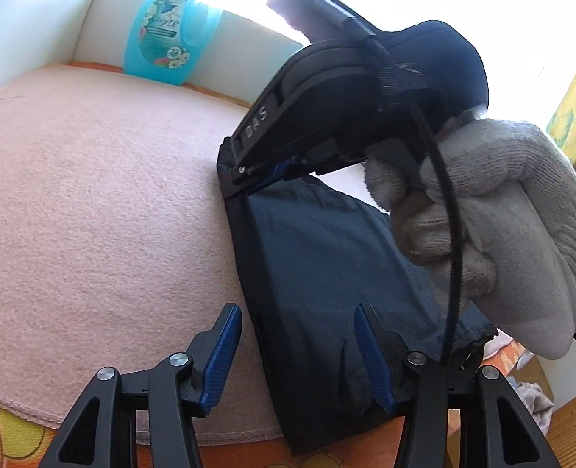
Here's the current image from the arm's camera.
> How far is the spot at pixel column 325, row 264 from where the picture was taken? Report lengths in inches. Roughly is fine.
Around 8 inches.
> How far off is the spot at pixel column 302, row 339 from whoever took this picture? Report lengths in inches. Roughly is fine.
The depth is 6 inches.
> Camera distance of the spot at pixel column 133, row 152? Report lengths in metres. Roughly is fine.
0.21 metres, roughly.
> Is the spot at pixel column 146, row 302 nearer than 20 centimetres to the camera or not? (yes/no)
Yes
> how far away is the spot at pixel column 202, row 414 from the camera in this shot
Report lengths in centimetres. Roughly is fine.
Looks like 6 centimetres.
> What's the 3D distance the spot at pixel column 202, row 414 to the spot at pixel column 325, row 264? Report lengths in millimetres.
The distance is about 160 millimetres.
